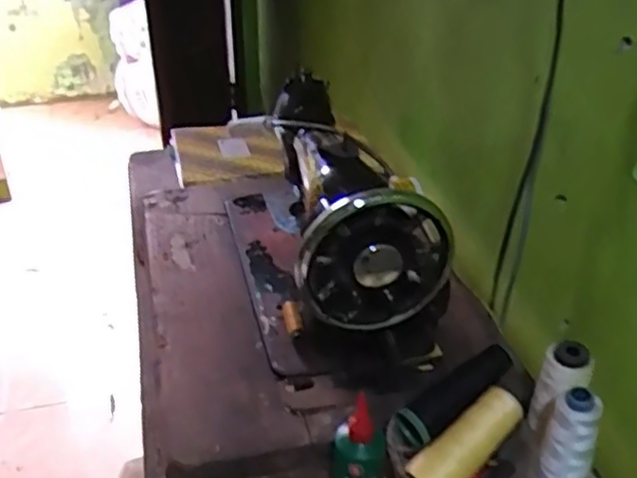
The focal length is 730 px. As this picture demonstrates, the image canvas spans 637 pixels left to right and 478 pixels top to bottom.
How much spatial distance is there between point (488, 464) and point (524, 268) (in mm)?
232

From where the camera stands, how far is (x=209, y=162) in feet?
3.644

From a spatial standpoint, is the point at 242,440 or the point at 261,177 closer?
the point at 242,440

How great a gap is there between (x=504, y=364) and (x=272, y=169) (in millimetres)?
529

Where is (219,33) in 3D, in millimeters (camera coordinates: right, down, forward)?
(-305, -632, 2242)

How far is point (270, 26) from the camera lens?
84.54 inches

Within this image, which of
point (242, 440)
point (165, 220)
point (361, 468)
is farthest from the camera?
point (165, 220)

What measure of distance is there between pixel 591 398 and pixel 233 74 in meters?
1.987

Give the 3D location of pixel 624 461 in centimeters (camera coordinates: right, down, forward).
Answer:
(31.0, 22.5, 72.9)

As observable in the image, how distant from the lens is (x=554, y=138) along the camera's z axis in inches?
27.51

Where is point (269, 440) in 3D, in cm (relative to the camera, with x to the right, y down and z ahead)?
(-4.4, 18.0, 65.1)

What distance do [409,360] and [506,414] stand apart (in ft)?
0.481

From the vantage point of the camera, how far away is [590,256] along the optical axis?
0.701m

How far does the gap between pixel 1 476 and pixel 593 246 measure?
1.337 m

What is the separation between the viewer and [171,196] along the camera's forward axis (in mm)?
1010

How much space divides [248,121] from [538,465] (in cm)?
48.4

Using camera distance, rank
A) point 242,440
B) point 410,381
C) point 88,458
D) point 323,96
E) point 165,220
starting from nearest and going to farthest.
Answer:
point 242,440, point 410,381, point 323,96, point 165,220, point 88,458

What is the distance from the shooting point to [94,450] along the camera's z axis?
1625 mm

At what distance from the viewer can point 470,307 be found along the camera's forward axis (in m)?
0.861

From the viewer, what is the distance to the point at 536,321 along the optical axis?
2.563 feet

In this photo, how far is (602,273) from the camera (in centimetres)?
69.0

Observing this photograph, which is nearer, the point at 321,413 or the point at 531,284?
the point at 321,413

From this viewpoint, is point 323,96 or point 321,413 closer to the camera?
point 321,413
